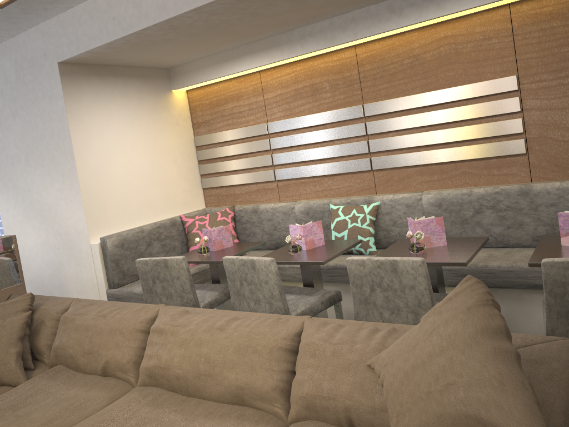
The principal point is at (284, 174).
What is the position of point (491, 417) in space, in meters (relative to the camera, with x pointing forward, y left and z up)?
(1.07, -0.45, -0.53)

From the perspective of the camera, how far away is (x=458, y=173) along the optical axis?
3.40 m

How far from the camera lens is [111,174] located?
3917 millimetres

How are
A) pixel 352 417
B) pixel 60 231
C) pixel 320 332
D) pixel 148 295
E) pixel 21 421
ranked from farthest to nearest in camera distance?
pixel 60 231
pixel 148 295
pixel 21 421
pixel 320 332
pixel 352 417

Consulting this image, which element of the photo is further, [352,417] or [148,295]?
[148,295]

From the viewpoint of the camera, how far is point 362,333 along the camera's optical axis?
5.44 feet

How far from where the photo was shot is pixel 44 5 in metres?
3.31

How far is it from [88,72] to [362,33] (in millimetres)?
2122

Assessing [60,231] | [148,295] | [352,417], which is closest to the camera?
[352,417]

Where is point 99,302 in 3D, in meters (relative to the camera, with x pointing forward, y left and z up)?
(2.70, 1.02, -0.70)

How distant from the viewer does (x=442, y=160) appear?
11.3 feet

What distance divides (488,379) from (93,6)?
3.24m

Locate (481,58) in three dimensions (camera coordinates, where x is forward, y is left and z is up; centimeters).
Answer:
(322, -129, 76)

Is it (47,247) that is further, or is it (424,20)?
(47,247)

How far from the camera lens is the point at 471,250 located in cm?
247

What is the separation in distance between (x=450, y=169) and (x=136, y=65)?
267 cm

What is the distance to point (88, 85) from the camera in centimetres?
382

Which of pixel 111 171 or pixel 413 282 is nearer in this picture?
pixel 413 282

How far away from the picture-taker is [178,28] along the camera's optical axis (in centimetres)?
321

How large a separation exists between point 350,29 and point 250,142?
1.37 metres

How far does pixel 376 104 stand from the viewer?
364 centimetres

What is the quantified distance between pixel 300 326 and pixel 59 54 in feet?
9.35

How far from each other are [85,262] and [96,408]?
1.93 m
